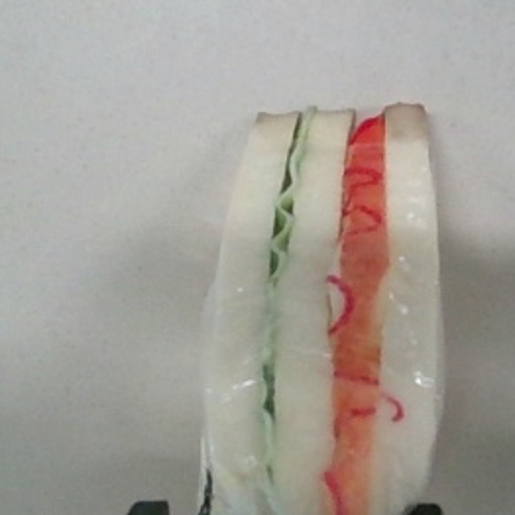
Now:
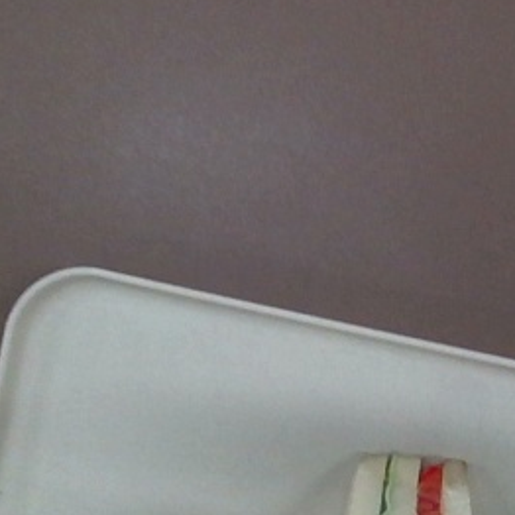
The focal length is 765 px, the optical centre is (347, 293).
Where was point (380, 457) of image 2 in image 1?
[286, 116]
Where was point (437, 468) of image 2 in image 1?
[377, 120]
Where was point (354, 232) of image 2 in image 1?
out of view
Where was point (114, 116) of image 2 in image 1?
out of view
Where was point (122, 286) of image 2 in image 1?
out of view
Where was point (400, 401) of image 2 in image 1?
[308, 22]
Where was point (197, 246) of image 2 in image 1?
out of view
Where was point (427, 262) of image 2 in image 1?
out of view
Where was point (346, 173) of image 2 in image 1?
out of view
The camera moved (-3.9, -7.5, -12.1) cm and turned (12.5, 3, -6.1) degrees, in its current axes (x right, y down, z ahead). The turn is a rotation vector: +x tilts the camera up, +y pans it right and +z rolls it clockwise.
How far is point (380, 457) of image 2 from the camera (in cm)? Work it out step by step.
Match in image 1: (286, 116)
Lens distortion: small
Corrected for the turn = (286, 116) rotated by (-12.5, -3, 6.1) degrees = (258, 278)
Shift in y = 278 - 457 = -179 px
Pixels from centre = 278 - 293 = -15 px
Depth = (focal length * move down - pixels from centre * move ahead) / shift = (765 * (-7.5) - (-15) * (-12.1)) / (-179) = (-5737.5 - 181.5) / (-179) = -5919 / (-179) = 33.1 cm
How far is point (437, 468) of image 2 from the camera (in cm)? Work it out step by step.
Match in image 1: (377, 120)
Lens distortion: small
Corrected for the turn = (377, 120) rotated by (-12.5, -3, 6.1) degrees = (346, 292)
Shift in y = 292 - 468 = -176 px
Pixels from centre = 292 - 293 = -1 px
Depth = (focal length * move down - pixels from centre * move ahead) / shift = (765 * (-7.5) - (-1) * (-12.1)) / (-176) = (-5737.5 - 12.1) / (-176) = -5749.6 / (-176) = 32.7 cm
